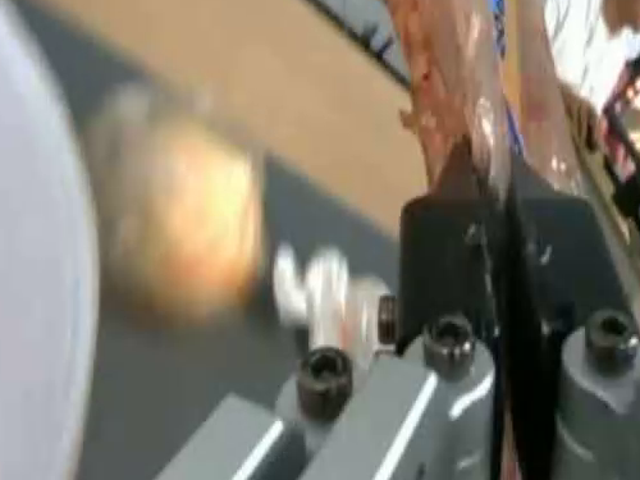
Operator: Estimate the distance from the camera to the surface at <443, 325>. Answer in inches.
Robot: 3.7
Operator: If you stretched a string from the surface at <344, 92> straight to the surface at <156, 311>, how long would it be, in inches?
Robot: 14.3
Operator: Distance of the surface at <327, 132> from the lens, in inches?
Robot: 21.9
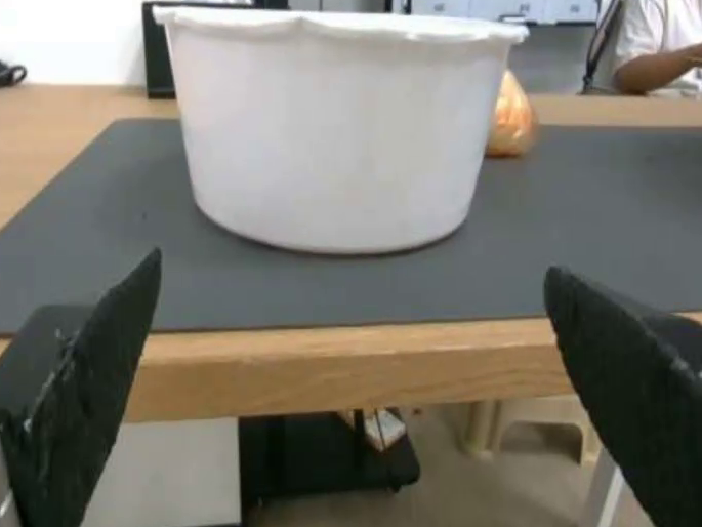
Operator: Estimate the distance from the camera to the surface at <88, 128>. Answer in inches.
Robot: 21.0
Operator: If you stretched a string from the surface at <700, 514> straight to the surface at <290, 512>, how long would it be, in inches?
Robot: 47.8
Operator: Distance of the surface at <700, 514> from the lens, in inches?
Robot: 3.4
